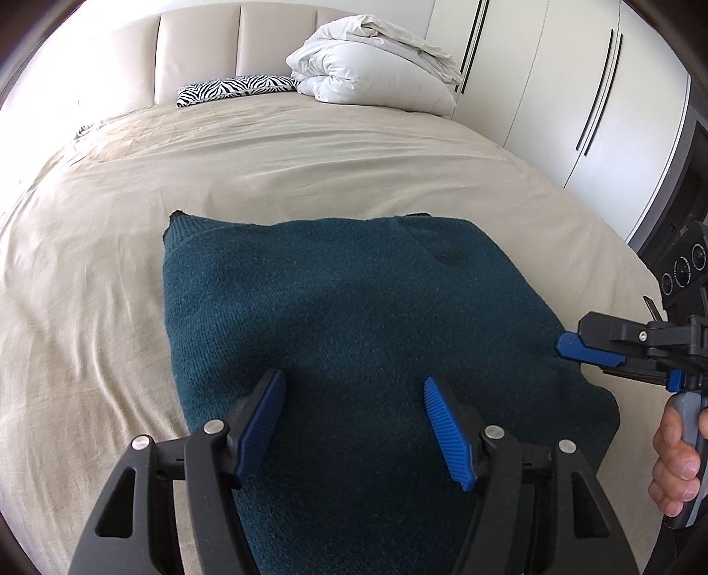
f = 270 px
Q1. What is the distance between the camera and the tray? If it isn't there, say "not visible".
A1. not visible

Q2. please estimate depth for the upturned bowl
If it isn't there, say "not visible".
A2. not visible

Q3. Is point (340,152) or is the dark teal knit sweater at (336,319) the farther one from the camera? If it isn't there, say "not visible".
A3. point (340,152)

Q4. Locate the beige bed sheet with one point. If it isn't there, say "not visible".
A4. (221,168)

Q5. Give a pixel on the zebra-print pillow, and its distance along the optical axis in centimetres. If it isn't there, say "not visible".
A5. (235,89), 78.5 cm

